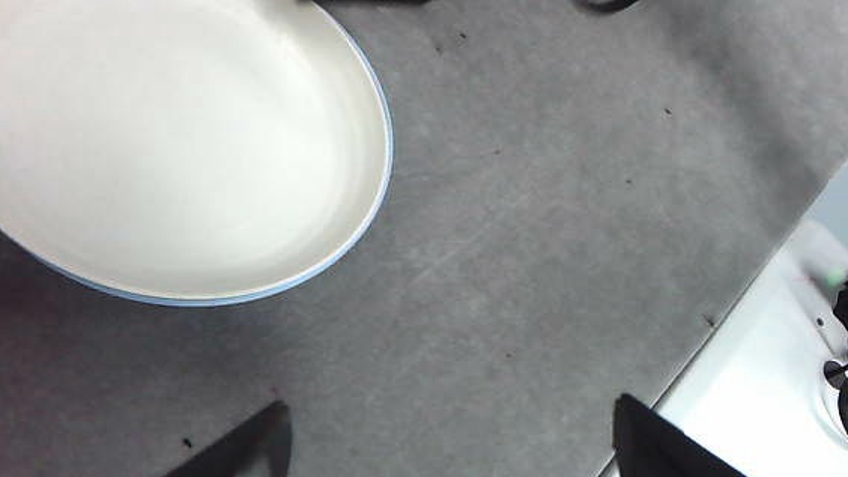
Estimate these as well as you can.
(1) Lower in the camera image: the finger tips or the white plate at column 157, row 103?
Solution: The finger tips.
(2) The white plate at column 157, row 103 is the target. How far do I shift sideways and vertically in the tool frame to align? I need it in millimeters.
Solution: Left: 142 millimeters / up: 24 millimeters.
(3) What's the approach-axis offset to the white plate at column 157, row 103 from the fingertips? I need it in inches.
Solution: 8.8 inches.
